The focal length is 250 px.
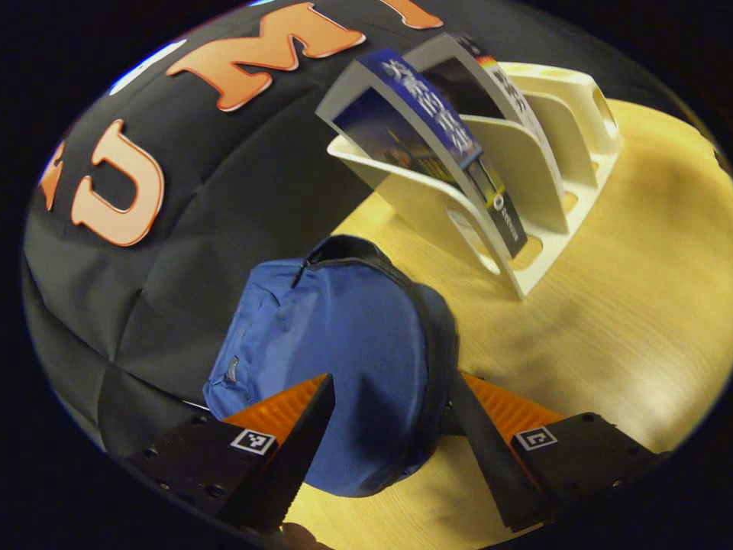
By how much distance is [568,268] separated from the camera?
7.08 inches

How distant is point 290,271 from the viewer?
14.05 inches

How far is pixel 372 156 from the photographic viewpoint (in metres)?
0.27

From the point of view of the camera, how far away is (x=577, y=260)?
175 mm

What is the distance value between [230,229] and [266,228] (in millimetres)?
88

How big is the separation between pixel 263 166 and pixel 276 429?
0.53 metres

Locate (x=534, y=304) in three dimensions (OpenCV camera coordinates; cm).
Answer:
(15.9, 3.1, 19.1)

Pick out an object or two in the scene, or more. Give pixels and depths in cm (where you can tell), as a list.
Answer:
- blue schoolbag (348, 359)
- white bookshelf (554, 191): 16.1 cm

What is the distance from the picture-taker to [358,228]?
0.53m

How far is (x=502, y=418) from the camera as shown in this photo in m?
0.08

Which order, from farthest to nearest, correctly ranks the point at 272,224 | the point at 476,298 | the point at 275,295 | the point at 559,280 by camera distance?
the point at 272,224 → the point at 275,295 → the point at 476,298 → the point at 559,280

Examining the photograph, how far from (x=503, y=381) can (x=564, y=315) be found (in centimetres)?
8.8

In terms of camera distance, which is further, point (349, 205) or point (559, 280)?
point (349, 205)

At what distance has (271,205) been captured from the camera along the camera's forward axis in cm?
51.1

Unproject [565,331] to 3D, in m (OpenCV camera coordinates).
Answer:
(0.172, 0.056, 0.155)

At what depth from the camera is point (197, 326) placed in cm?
56.2

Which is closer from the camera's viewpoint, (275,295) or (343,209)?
(275,295)

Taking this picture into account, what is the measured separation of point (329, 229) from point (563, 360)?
586 mm
